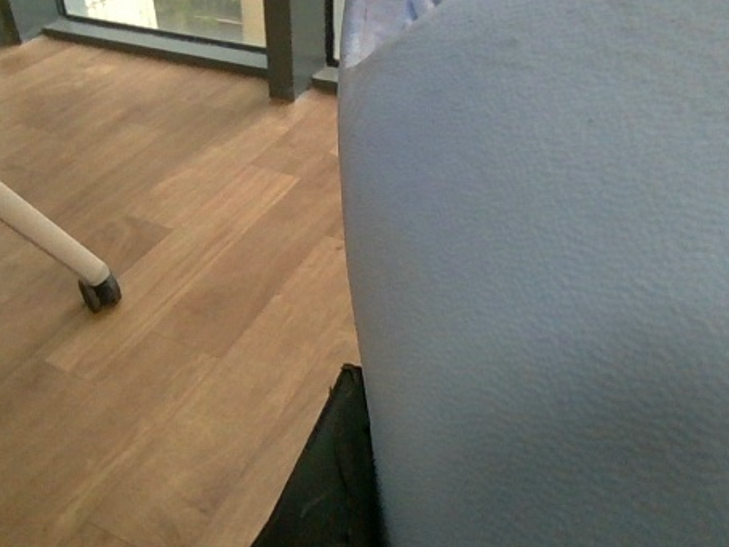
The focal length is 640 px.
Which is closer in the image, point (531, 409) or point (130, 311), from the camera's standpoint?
point (531, 409)

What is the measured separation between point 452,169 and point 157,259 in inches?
35.57

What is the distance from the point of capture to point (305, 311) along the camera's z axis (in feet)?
2.75

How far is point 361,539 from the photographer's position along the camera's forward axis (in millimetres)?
65

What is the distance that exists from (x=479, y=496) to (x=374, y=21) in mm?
55

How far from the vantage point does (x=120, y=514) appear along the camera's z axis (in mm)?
607

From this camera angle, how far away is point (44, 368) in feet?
2.46

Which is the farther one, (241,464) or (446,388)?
(241,464)

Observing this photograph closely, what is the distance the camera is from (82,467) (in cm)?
64.6

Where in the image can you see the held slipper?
(609,273)

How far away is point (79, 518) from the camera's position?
0.60 m

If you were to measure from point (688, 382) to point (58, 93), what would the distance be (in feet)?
5.04

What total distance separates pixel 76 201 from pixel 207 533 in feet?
2.16

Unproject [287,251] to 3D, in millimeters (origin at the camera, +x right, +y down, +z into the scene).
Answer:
(-115, -34, 940)

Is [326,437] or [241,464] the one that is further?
[241,464]

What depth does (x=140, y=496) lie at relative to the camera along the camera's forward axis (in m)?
0.62

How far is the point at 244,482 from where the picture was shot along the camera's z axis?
2.086ft

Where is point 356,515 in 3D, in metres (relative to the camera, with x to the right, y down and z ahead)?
(-0.001, 0.024, 0.066)
